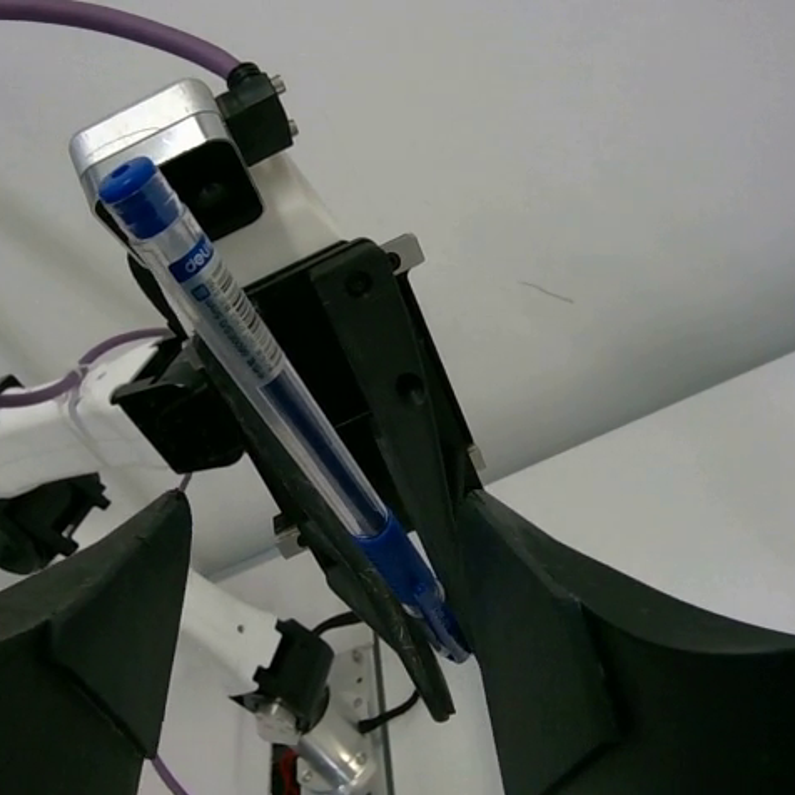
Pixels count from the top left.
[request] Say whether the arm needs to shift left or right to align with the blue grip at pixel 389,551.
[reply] Right.
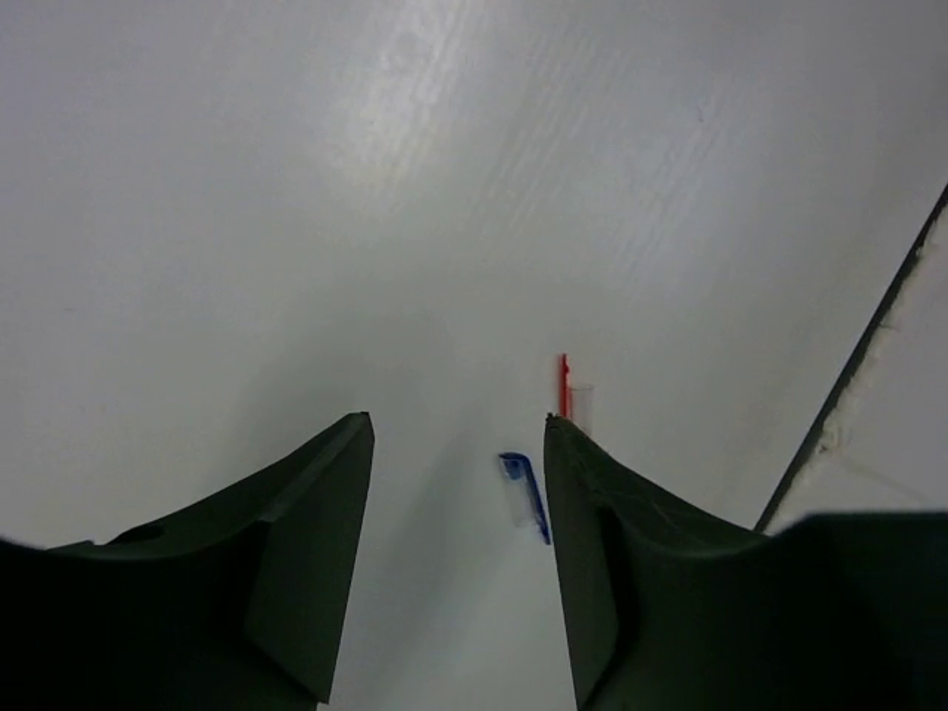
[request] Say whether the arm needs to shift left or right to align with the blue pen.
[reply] Right.
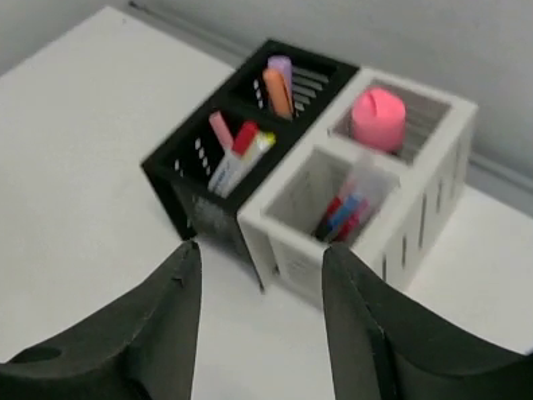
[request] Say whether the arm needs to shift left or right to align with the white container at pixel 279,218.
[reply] Right.
